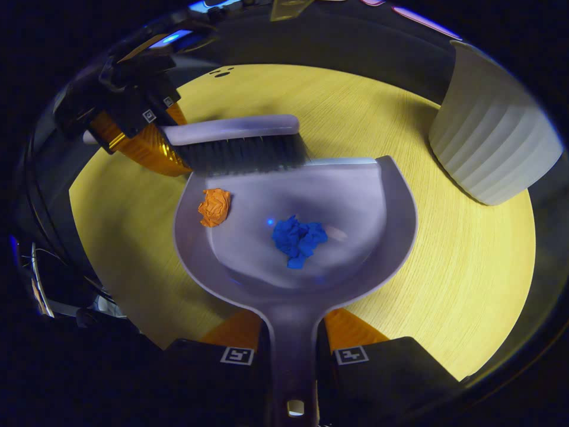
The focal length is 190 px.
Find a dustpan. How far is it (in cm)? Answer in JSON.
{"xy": [345, 193], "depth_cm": 17.3}
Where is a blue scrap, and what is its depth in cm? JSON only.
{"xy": [298, 236], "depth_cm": 16.1}
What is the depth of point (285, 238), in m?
0.160
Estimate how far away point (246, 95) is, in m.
0.287
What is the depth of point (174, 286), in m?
0.172
